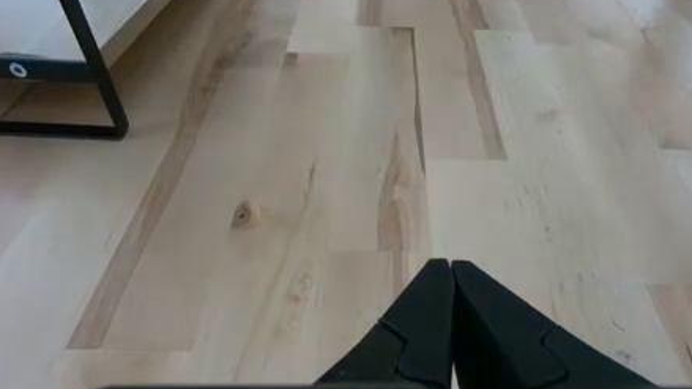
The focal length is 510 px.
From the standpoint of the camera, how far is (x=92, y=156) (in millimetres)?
270

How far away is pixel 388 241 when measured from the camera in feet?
0.73

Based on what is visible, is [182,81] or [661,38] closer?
[182,81]

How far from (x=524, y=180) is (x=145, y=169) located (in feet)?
0.61

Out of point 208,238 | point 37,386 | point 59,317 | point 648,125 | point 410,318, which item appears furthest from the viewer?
point 648,125

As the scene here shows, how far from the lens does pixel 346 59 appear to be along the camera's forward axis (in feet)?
1.12

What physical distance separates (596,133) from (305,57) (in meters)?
0.19

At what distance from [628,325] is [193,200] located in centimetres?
19.4

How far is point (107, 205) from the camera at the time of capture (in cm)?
24.3

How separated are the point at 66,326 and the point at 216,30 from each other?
242 mm

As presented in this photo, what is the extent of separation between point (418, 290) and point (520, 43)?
31.7 centimetres

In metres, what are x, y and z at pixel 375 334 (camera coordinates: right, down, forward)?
(0.004, 0.020, 0.072)

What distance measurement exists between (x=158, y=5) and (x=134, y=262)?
17.6 cm

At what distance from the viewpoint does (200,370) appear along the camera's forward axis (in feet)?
0.59

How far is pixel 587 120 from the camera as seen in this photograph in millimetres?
284

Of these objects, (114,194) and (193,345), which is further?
(114,194)

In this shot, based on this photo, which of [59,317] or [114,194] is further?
[114,194]

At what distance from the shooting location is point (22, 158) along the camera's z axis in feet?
0.89

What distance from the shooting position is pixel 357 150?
269mm

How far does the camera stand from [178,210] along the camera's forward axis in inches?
9.45

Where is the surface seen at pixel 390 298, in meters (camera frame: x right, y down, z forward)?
(0.018, 0.041, 0.200)

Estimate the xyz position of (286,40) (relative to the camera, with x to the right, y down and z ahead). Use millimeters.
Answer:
(-41, -108, 363)

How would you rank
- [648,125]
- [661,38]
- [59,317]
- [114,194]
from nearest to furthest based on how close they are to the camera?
[59,317] → [114,194] → [648,125] → [661,38]
